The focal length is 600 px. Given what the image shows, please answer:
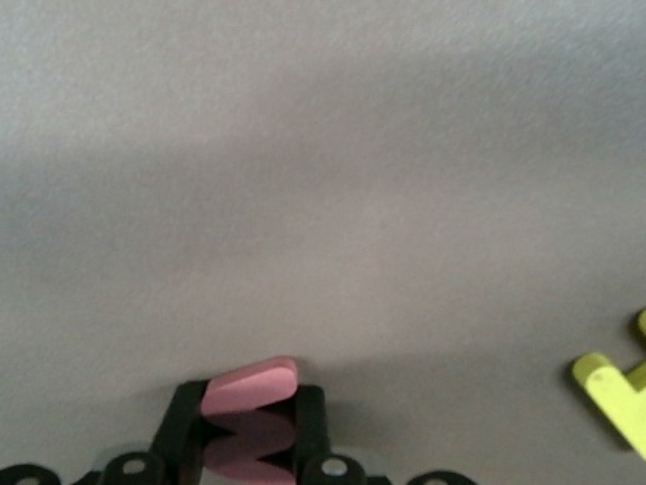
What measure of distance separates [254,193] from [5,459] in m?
0.100

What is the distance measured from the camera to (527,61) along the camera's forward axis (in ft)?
0.456

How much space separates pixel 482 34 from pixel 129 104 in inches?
3.31

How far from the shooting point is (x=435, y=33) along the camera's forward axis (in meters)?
0.137

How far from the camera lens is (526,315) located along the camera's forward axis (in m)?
0.154

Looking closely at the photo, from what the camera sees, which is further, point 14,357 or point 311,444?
point 14,357

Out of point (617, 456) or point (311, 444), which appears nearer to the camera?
point (311, 444)

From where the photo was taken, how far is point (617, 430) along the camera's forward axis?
6.37 inches

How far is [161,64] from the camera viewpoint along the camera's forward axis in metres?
0.136

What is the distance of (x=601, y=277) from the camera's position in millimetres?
152

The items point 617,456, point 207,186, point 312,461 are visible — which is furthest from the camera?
point 617,456

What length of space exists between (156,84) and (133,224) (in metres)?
0.035

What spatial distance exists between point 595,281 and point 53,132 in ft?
0.451

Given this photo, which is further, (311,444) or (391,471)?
(391,471)

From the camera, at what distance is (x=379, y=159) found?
0.470 feet

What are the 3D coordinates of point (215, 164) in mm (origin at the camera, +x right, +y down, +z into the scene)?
(-26, -19, 142)

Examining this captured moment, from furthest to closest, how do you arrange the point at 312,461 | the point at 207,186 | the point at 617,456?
1. the point at 617,456
2. the point at 207,186
3. the point at 312,461

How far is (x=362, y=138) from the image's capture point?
142 millimetres

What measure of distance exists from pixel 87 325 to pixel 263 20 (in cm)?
8.7

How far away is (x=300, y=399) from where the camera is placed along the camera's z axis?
0.151 meters

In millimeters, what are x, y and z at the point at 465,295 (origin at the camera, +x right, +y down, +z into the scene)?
(35, 13, 152)

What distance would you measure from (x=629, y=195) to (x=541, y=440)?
0.067 meters

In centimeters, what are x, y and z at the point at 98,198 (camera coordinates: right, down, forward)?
(-5.5, -1.1, 14.3)
